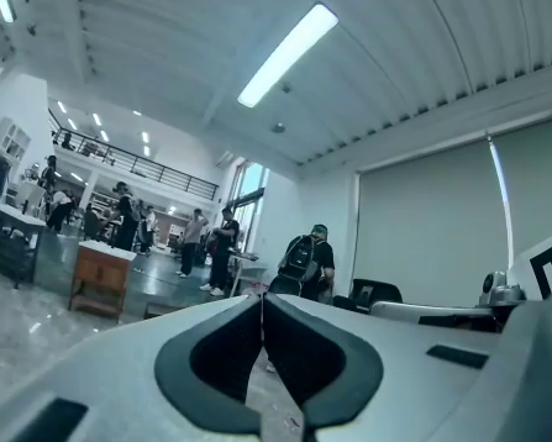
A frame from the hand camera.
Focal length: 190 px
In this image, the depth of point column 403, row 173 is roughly 209 cm.
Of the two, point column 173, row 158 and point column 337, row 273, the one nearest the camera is point column 337, row 273.
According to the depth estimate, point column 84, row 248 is 130 cm from the camera.
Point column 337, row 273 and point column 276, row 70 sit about 234 cm from each other.
